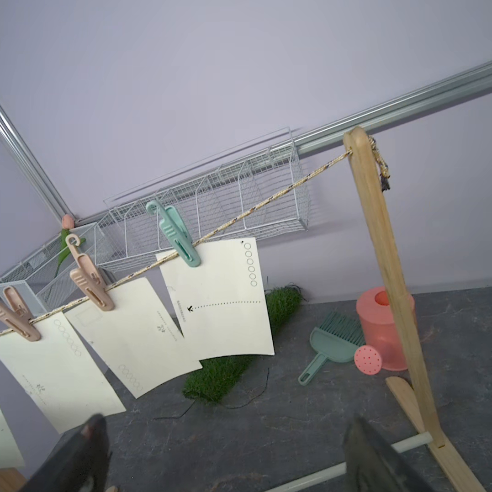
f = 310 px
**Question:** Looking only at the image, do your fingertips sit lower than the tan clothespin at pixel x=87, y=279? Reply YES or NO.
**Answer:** YES.

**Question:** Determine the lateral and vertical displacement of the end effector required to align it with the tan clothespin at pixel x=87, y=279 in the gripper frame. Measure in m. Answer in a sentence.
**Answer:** Move the gripper 0.128 metres left and 0.055 metres down.

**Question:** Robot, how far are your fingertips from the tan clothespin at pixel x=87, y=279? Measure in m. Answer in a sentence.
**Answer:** I estimate 0.231 metres.

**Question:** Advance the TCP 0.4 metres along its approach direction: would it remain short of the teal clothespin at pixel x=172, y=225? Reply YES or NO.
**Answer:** NO

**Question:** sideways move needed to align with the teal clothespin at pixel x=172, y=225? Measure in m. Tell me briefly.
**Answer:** 0.046 metres left or so.

